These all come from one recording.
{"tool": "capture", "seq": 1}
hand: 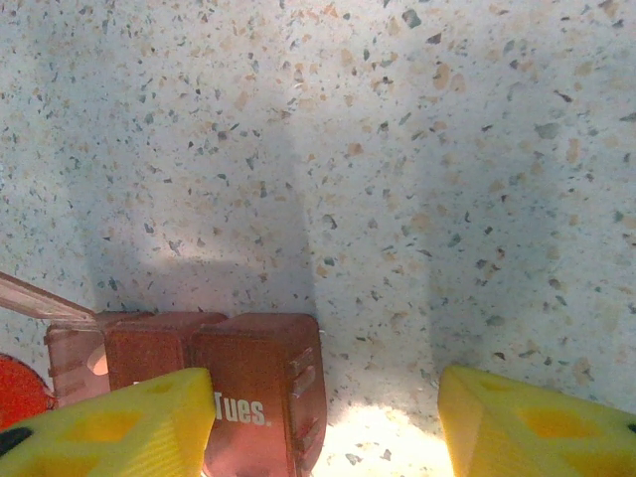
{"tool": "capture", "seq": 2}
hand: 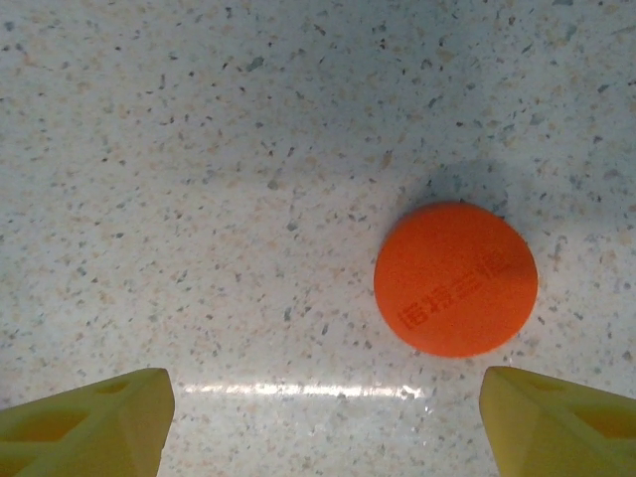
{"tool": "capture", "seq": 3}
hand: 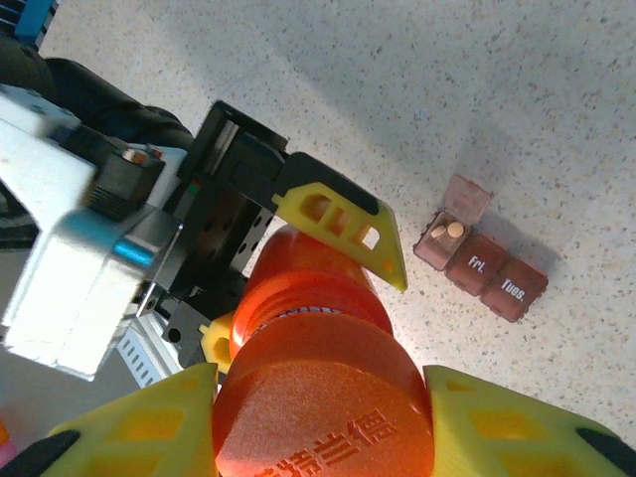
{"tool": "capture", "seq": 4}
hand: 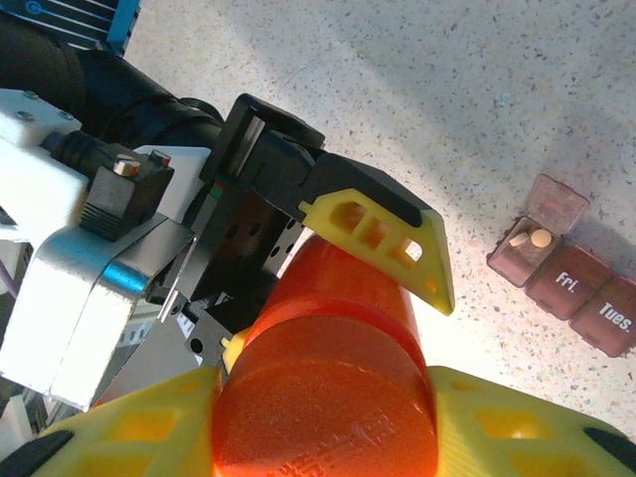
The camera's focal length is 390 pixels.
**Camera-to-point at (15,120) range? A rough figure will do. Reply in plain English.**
Around 8 cm.

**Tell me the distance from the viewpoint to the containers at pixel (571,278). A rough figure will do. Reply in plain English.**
I'd estimate 22 cm.

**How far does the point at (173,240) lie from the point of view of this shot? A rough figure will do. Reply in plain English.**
The camera is 10 cm from the point at (173,240).

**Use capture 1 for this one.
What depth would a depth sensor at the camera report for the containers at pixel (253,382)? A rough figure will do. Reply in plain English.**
That's 9 cm.

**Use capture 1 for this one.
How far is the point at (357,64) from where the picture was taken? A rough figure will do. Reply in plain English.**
I'd say 10 cm.

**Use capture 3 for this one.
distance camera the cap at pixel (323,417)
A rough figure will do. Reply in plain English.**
About 8 cm.

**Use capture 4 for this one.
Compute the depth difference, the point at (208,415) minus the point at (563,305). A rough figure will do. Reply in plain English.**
Something like -14 cm.

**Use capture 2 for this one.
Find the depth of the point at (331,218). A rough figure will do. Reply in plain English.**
Looks like 15 cm.

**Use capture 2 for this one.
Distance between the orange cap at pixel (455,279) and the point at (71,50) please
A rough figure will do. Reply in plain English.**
17 cm

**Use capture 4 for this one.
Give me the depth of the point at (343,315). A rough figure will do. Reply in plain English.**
It's 10 cm away.

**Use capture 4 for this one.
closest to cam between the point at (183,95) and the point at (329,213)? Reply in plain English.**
Looks like the point at (329,213).

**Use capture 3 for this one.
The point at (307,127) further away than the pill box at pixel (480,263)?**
Yes

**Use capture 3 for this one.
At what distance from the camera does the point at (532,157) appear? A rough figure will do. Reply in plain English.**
27 cm.

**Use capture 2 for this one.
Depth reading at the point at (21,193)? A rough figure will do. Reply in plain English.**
Looks like 17 cm.

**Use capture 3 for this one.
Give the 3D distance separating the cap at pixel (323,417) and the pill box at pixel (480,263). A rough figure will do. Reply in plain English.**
I get 22 cm.

